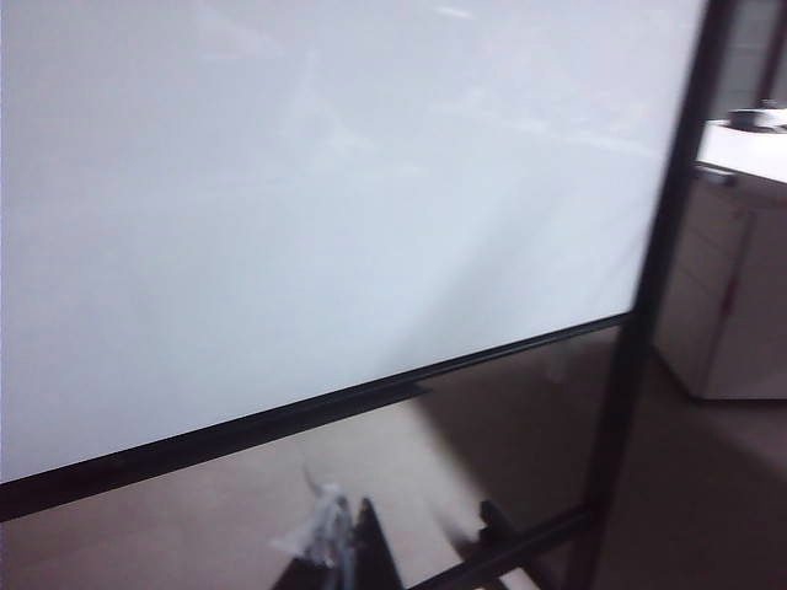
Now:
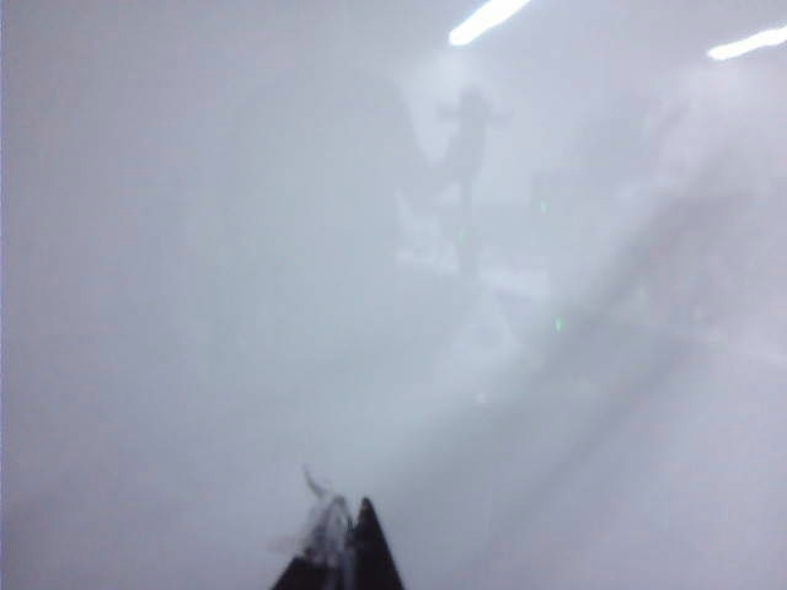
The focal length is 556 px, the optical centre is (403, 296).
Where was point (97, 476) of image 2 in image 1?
out of view
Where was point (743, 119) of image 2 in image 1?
out of view
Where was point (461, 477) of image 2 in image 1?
[236, 204]
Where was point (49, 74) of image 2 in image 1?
out of view
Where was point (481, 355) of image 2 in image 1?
[242, 40]
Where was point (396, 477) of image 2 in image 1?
[149, 203]
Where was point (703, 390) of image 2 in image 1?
[505, 108]
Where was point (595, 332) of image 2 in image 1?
[387, 23]
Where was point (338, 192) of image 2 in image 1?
out of view
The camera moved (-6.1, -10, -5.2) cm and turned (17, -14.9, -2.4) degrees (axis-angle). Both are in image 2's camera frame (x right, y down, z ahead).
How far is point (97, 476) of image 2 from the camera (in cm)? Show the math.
Same point in image 1: out of view, so can't triangulate
Depth ≈ 41.7 cm
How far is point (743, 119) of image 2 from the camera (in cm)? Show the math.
Same point in image 1: out of view, so can't triangulate
Depth ≈ 48.5 cm
